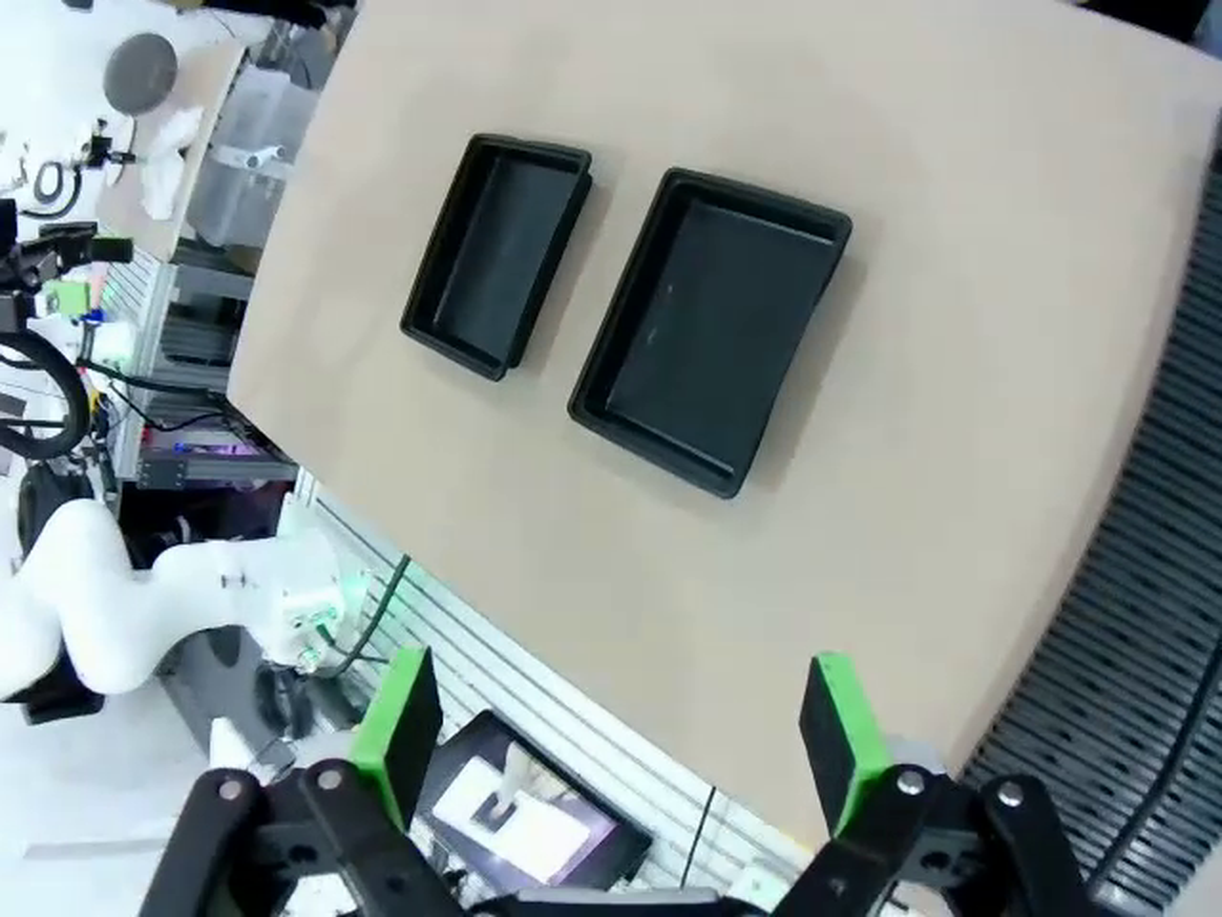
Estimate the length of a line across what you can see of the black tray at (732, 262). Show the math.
Physical size ≈ 19.1 cm
Edge pixels: (647, 460), (764, 190)
Apparent size = √((764 - 647)² + (460 - 190)²) = 294 px
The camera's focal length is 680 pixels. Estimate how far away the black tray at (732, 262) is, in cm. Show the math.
Depth = focal length × physical size / apparent size = 680 × 19.1 / 294 = 44.2 cm
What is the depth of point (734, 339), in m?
0.440
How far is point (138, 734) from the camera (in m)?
2.558
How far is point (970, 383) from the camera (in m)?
0.358
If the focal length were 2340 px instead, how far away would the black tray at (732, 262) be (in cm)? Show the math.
Depth = focal length × physical size / apparent size = 2340 × 19.1 / 294 = 152.0 cm
